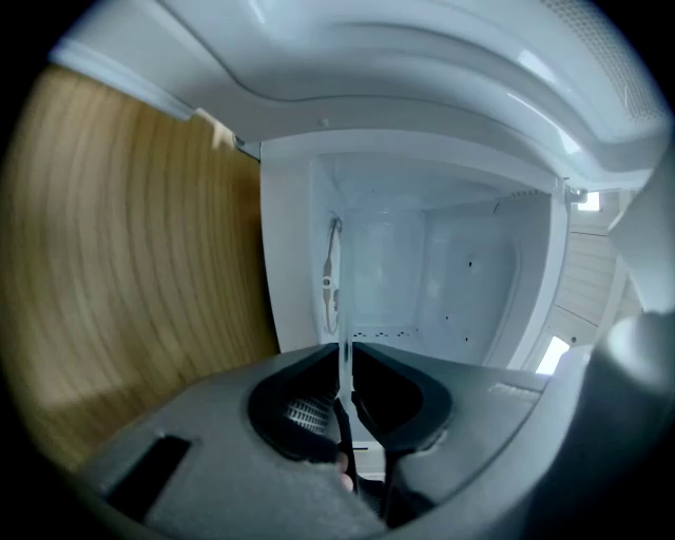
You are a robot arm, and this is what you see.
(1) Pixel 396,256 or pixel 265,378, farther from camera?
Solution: Pixel 396,256
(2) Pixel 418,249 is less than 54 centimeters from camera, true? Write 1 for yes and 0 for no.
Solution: 1
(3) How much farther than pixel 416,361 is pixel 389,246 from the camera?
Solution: 18.7 centimeters
